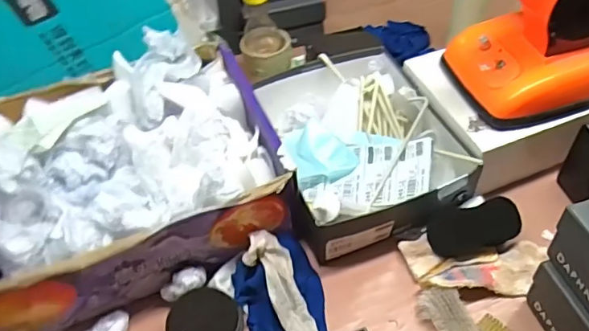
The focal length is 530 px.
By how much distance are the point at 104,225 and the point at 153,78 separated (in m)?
0.23

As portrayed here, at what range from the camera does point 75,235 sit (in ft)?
2.08

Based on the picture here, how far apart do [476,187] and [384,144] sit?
0.15 meters

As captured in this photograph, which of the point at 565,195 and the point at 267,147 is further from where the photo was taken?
the point at 565,195

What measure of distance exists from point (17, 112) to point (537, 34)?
728 millimetres

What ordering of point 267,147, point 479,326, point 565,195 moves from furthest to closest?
point 565,195, point 267,147, point 479,326

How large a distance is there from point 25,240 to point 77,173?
11.3 cm

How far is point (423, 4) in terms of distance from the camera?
1.15 m

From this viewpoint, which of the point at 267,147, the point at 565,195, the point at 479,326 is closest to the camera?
the point at 479,326

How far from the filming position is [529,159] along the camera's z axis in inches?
29.90

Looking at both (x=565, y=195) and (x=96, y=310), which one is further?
(x=565, y=195)

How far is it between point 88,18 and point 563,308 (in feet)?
2.39

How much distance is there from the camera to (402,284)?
69.9 cm

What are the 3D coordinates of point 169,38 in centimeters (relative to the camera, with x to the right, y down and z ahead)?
(-17.3, -17.8, 77.8)

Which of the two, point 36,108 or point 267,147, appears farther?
point 36,108

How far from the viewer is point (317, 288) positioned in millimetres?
702

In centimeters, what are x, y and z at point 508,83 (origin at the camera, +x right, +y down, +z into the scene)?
(29.5, -11.4, 70.9)

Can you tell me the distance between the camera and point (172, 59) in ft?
2.58

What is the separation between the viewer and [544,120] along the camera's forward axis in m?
0.73

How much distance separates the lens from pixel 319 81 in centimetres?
90.4

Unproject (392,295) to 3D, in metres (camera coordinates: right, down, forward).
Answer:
(0.132, 0.174, 0.692)

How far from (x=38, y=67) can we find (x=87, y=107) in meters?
0.08

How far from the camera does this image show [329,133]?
0.83 metres
